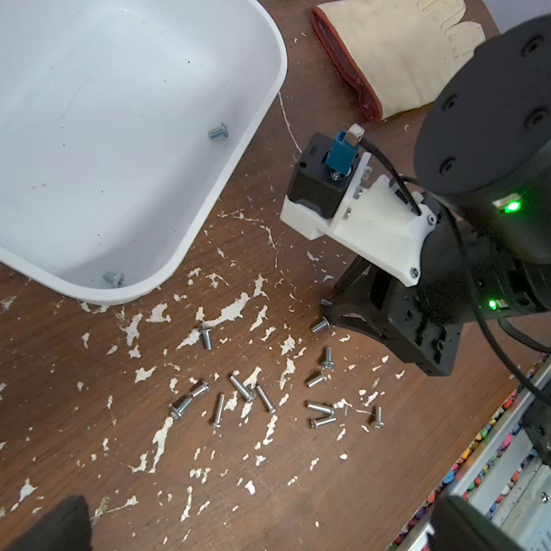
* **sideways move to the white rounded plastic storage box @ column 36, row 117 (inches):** 6.0 left
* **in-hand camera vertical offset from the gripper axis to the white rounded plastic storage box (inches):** 3.5 up
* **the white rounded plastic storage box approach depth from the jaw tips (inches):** 8.4
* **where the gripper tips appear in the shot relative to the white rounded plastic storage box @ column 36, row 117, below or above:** below
